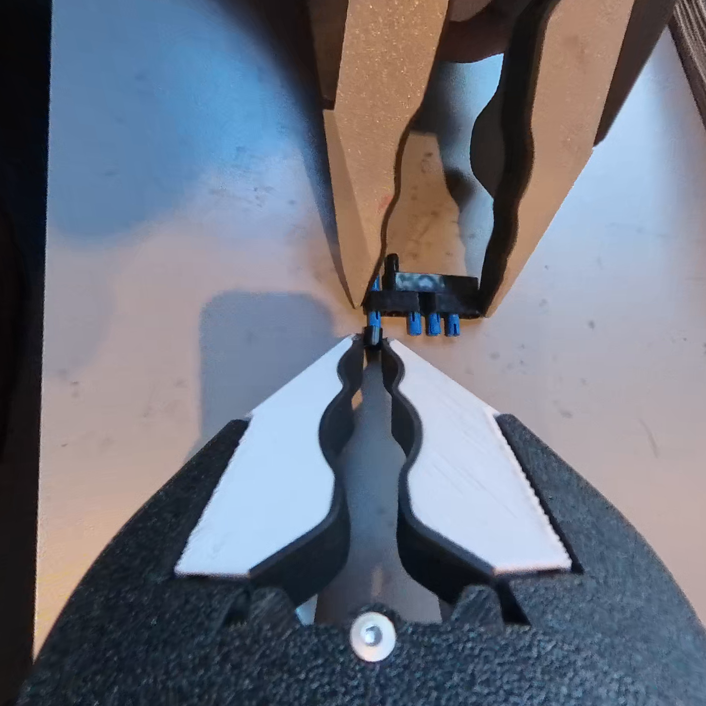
(1) quick q: pixel <140, 400> farther from cam than pixel <637, 195>? True or false?
Solution: False
(2) quick q: the assembly seen at <420, 296> farther from cam than pixel <346, 40>? True or false?
Solution: True
(3) quick q: pixel <416, 564> farther from cam than pixel <379, 401>? True or false?
Solution: False
(4) quick q: pixel <147, 281> farther from cam than pixel <340, 24>? True or false?
Solution: True
(5) What is the distance between the assembly seen at <420, 296> and pixel <147, 281>, measured point to point? A rough figure will do.
Solution: 102 mm
